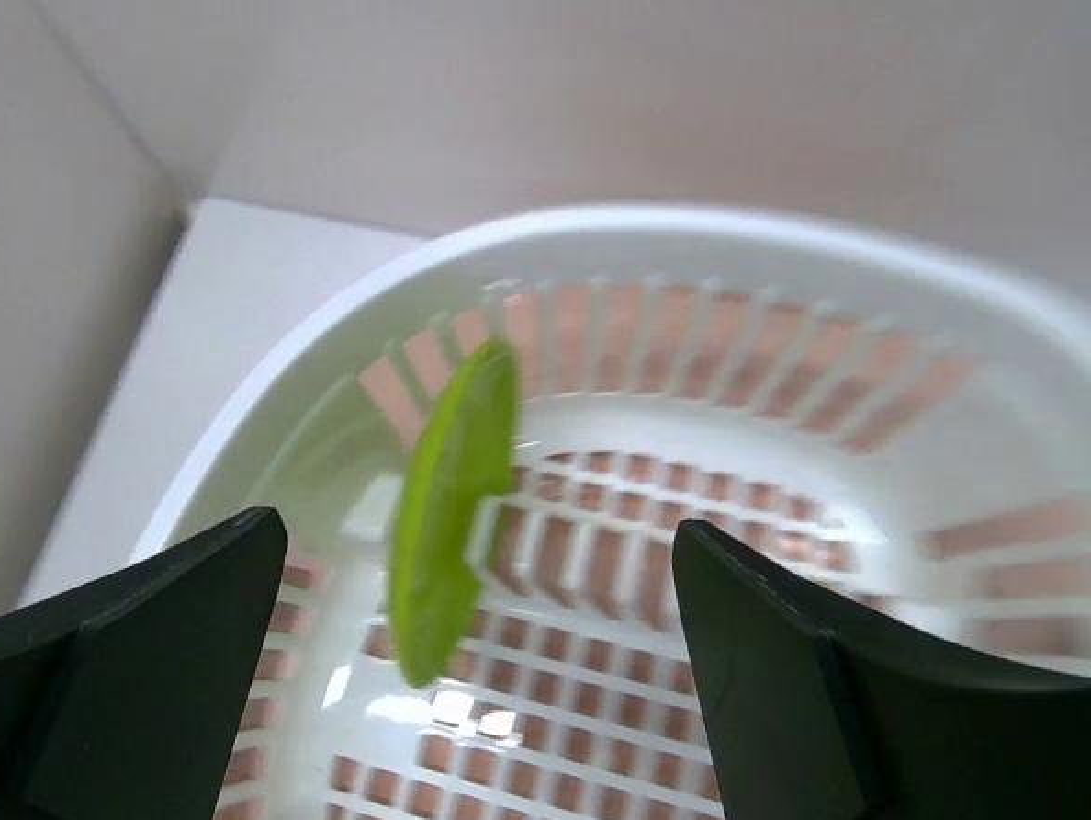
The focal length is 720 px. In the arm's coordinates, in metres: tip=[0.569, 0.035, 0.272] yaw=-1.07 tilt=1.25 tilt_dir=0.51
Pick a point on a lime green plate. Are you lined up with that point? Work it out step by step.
Lime green plate: pixel (463, 418)
Spot straight below the gripper: (499, 643)
Error right in the image ≈ -0.010 m
Error up in the image ≈ 0.068 m
Image right, in the arm's axes = (cos(yaw), sin(yaw)) = (cos(-1.07), sin(-1.07)) = (0.480, -0.877)
Image up, in the arm's axes = (-sin(yaw), cos(yaw)) = (0.877, 0.480)
Move = error right × image right + error up × image up = -0.010 × (0.480, -0.877) + 0.068 × (0.877, 0.480) = (0.055, 0.041) m
Target = tip + move = (0.569, 0.035) + (0.055, 0.041) = (0.624, 0.076) m
Length of the move = √(0.055² + 0.041²) = 0.069 m
Lined up (within 0.02 m)? 0.069 ≥ 0.02, so no
